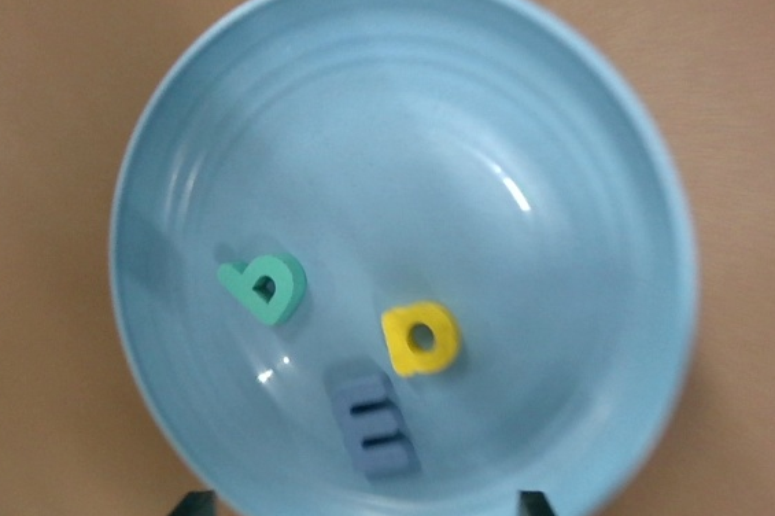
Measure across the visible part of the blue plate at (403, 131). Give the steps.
Actual span ≈ 19.5 cm
Edge pixels: (111, 271), (694, 271)
Apparent span = 694 - 111 = 583 px
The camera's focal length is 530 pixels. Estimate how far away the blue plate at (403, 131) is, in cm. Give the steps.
Depth = focal length × actual span / apparent span = 530 × 19.5 / 583 = 17.7 cm
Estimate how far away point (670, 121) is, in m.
0.162
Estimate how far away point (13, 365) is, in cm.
25.8
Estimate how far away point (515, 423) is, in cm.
18.7
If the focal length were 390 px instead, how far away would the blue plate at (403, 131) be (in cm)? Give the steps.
Depth = focal length × actual span / apparent span = 390 × 19.5 / 583 = 13.0 cm
